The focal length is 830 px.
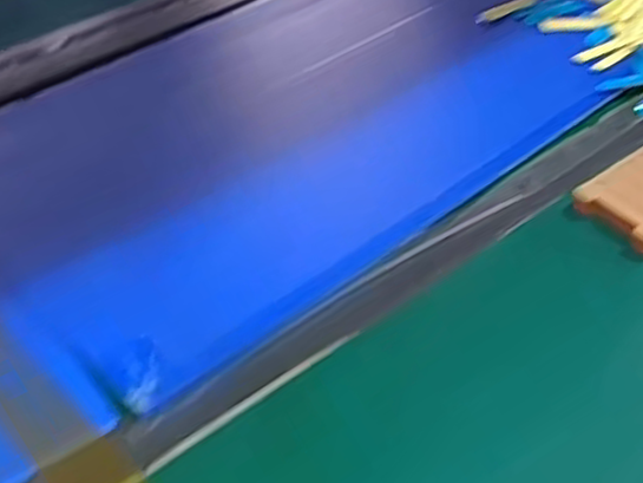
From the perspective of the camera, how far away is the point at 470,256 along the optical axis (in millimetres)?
573

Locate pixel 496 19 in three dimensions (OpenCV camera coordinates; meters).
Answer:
(0.175, -0.221, 0.810)

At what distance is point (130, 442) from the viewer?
1.641 ft

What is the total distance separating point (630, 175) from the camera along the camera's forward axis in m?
0.571

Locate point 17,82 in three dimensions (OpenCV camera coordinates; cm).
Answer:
(-26.7, -14.5, 83.7)

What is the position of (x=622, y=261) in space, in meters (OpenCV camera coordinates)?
(0.205, 0.014, 0.536)

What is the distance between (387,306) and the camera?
0.556 m

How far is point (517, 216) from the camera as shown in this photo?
0.591 meters

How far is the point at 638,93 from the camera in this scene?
0.670 metres

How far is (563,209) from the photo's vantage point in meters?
0.579

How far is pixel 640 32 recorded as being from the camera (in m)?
0.727

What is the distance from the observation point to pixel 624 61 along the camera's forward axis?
70.0 cm
